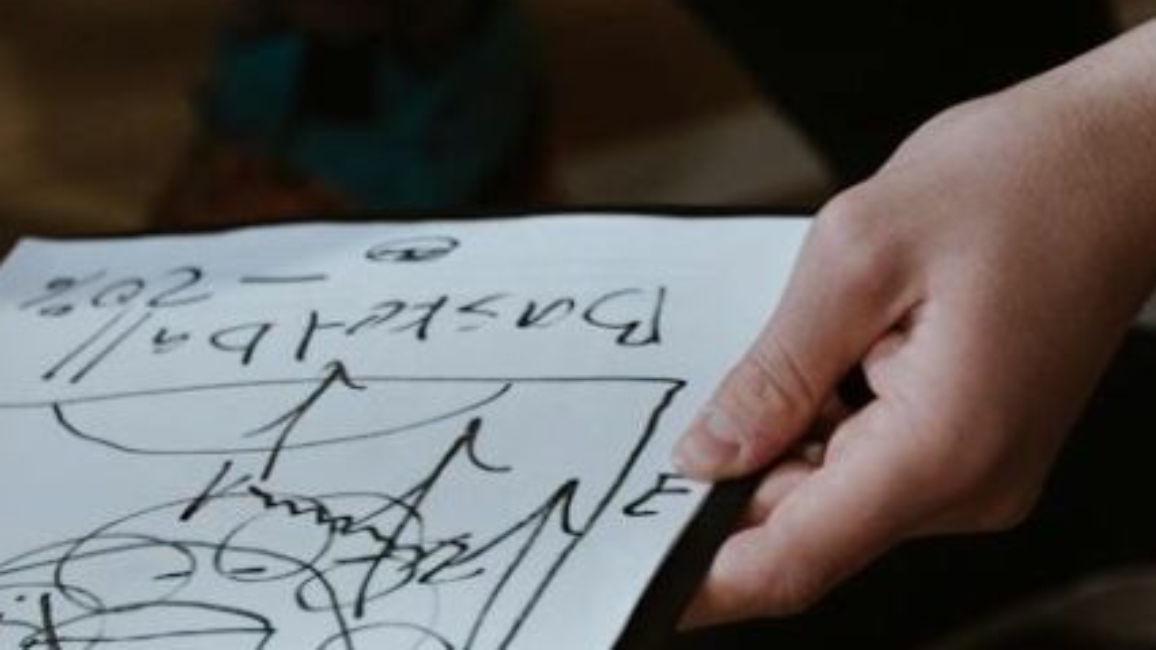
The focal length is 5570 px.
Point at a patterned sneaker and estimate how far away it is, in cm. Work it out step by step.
Position in the image: (365, 126)
Endpoints: (180, 164), (545, 93)
Apparent size = √((545 - 180)² + (164 - 93)²) = 372 px
Actual size ≈ 14.3 cm
Depth = focal length × actual size / apparent size = 5570 × 14.3 / 372 = 214.1 cm
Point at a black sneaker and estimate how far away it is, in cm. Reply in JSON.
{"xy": [1094, 561], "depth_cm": 187.2}
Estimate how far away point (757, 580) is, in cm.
136.9
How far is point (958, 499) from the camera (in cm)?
137.7
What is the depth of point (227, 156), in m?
2.150
